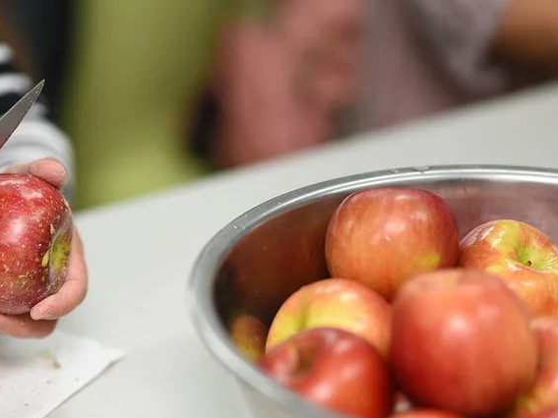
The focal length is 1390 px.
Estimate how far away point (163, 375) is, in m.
0.872
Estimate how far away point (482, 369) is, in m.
0.670
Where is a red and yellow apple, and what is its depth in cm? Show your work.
Location: (463, 343)
Endpoints: (403, 286), (518, 396)
Size in pixels = sqrt((518 - 403)^2 + (396 - 286)^2) = 159 px
Real size: about 7.8 cm
Distance from the camera = focal length * real size / size in pixels = 1390 * 7.8 / 159 = 68.2 cm
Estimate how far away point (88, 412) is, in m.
0.839
